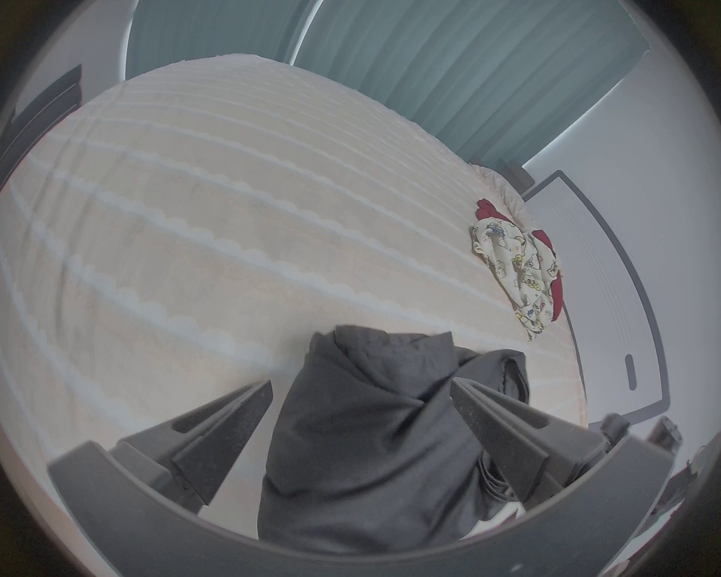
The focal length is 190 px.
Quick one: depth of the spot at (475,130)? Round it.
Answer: Roughly 101 cm from the viewpoint.
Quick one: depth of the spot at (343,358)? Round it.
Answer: Roughly 13 cm from the viewpoint.
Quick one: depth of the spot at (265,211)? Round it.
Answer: Roughly 19 cm from the viewpoint.
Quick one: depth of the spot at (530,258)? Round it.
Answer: Roughly 39 cm from the viewpoint.
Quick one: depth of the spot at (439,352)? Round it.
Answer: Roughly 18 cm from the viewpoint.
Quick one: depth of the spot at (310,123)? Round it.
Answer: Roughly 32 cm from the viewpoint.
